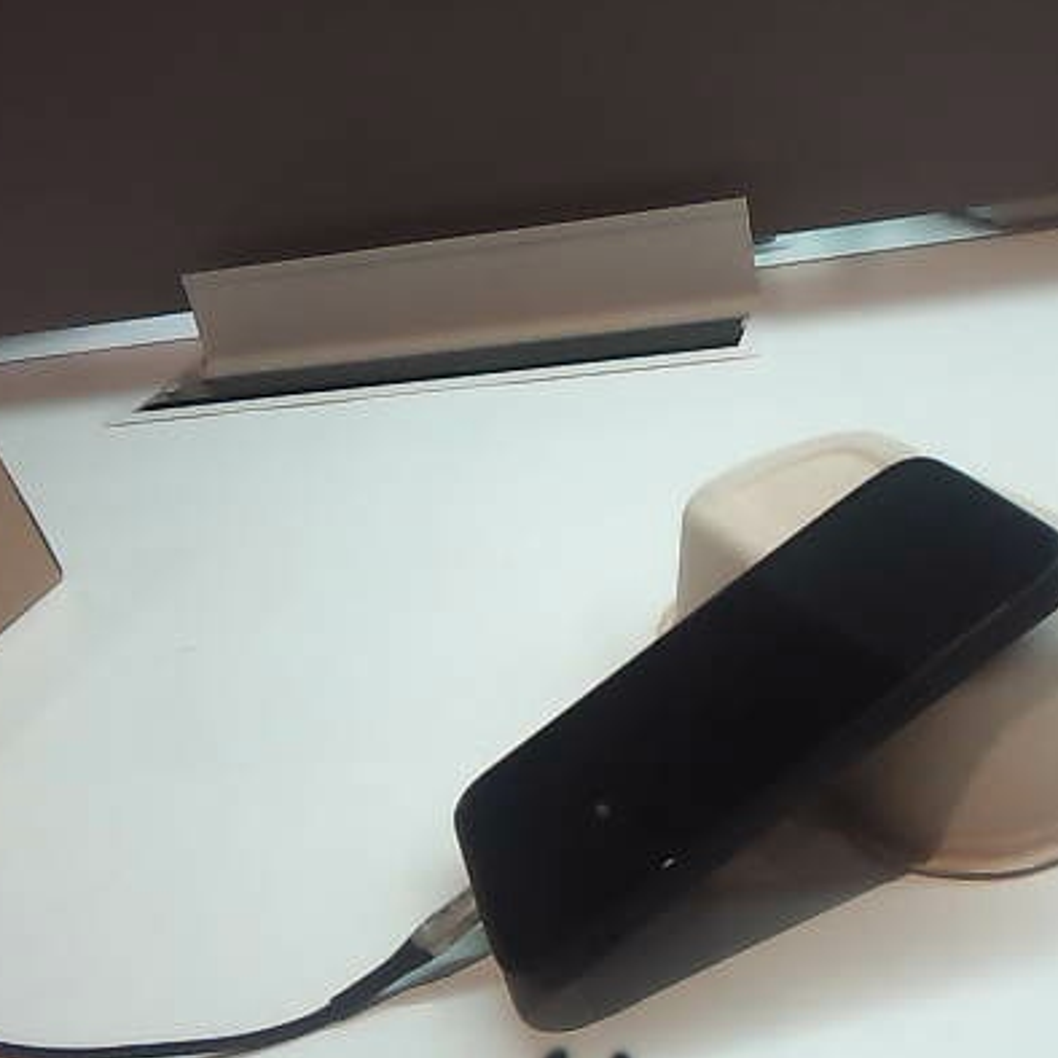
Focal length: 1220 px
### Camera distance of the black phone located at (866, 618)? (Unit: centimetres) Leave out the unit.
29.4

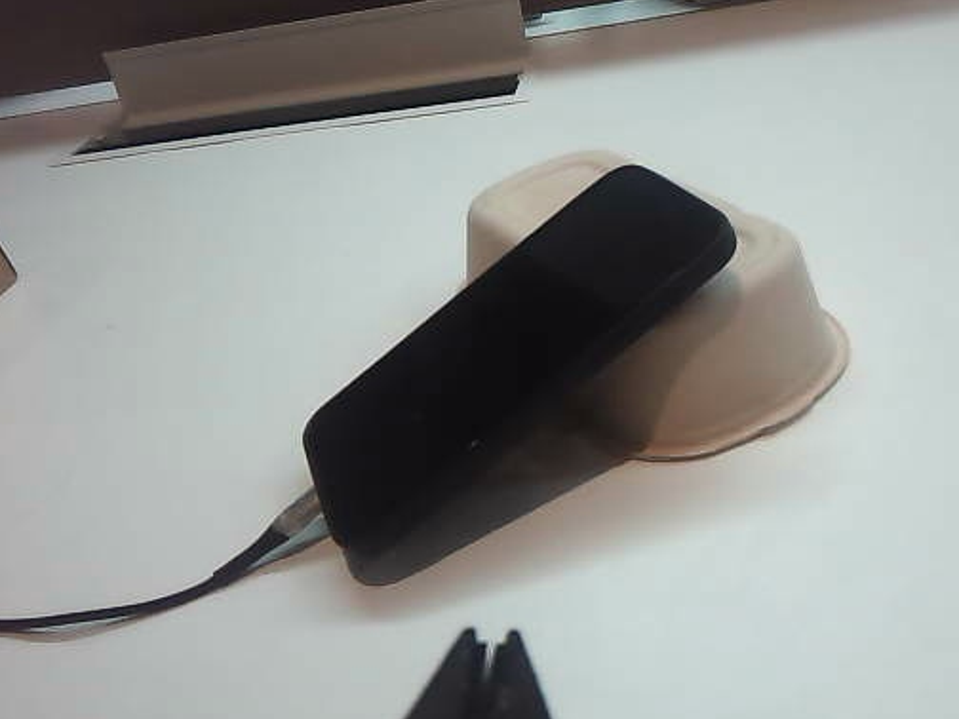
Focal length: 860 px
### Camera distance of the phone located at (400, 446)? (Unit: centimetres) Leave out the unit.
28.6

